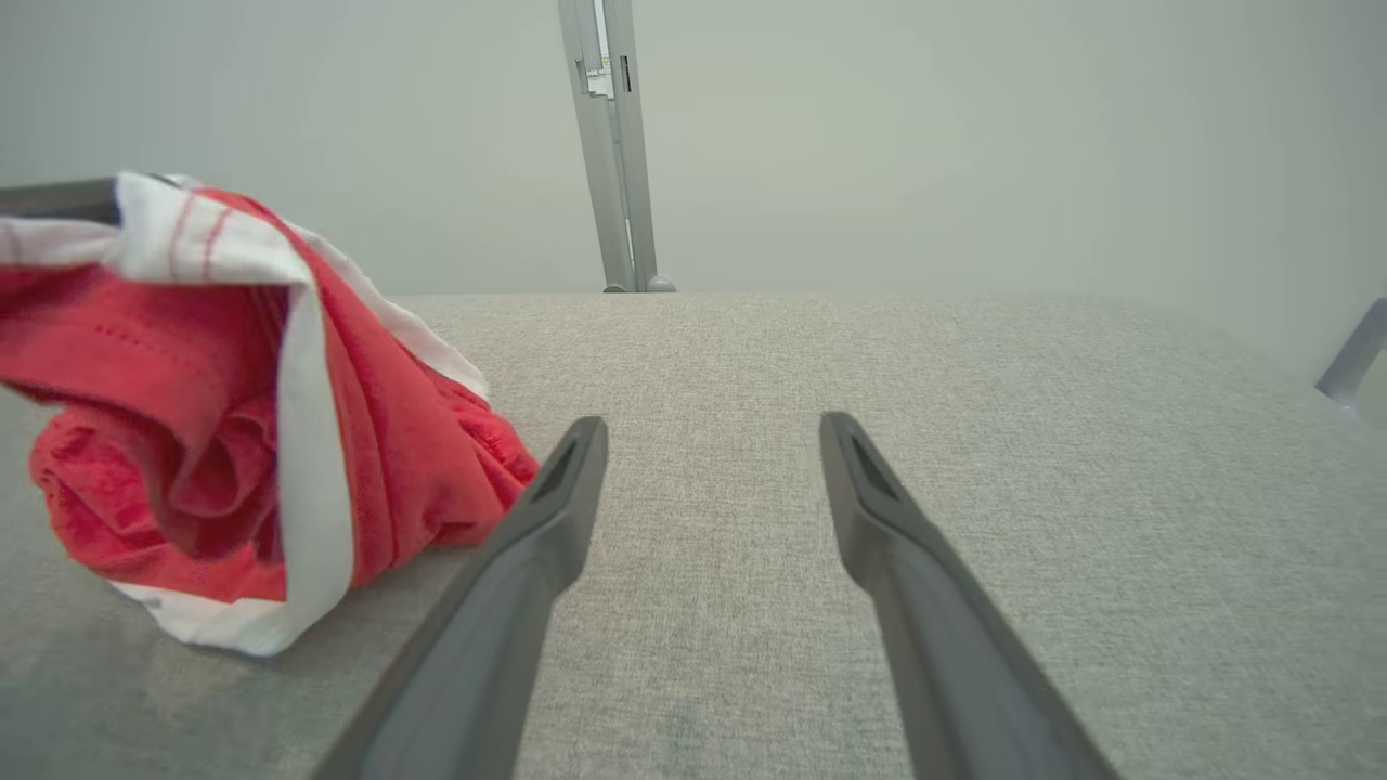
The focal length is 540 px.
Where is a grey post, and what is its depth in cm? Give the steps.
Position in the image: (611, 141)
Endpoints: (582, 151), (644, 141)
Size in pixels = sqrt((644 - 582)**2 + (151 - 141)**2) = 63 px
Real size ~ 7.5 cm
Depth = focal length * real size / size in pixels = 540 * 7.5 / 63 = 64.3 cm
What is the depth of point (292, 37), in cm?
58.9
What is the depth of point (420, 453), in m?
0.160
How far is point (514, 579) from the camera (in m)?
0.072
